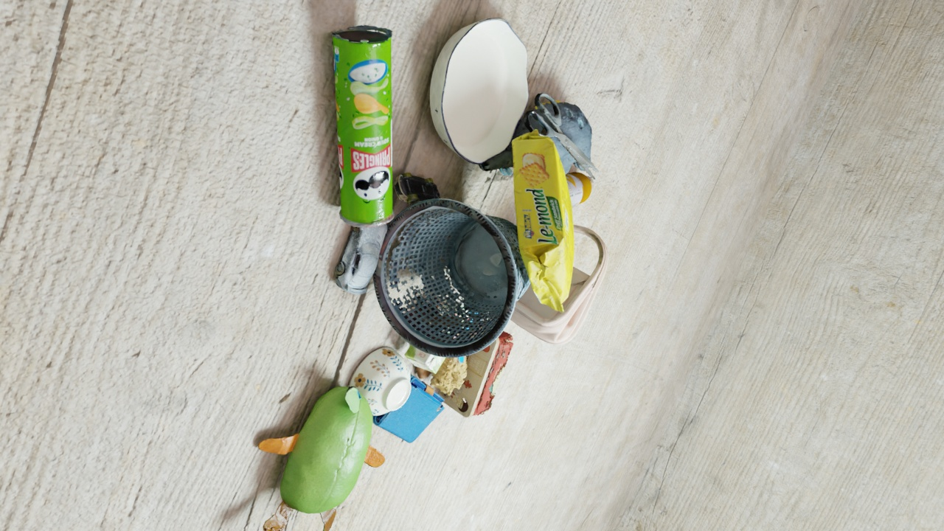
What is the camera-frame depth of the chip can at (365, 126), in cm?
83.3
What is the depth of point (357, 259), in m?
0.926
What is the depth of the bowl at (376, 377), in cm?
108.9
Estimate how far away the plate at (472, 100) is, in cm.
98.4
